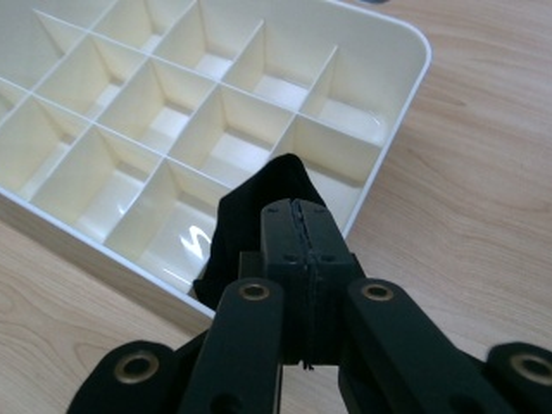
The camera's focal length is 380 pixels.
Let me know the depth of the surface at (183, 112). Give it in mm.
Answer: 294 millimeters
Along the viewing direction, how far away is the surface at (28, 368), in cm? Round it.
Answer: 22 centimeters
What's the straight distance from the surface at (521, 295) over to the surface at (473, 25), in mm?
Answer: 228 millimeters
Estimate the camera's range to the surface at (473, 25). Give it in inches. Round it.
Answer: 13 inches
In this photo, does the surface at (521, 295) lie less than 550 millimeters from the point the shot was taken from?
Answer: yes
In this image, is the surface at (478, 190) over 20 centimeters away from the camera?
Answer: yes
